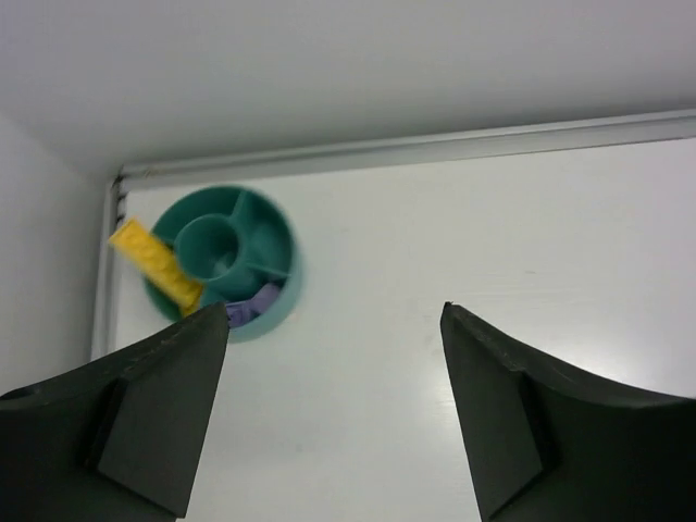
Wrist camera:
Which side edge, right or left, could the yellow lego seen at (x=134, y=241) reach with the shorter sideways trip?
left
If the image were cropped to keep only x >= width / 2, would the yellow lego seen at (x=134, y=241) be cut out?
yes
